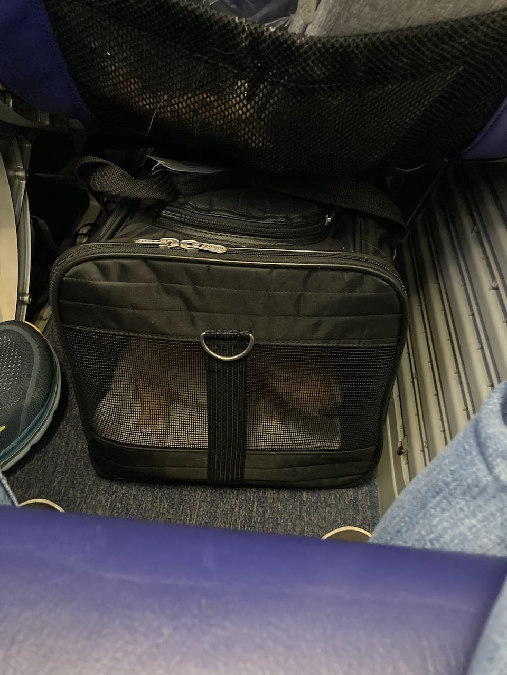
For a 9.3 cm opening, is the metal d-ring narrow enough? yes
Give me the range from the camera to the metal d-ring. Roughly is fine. Around 54 cm.
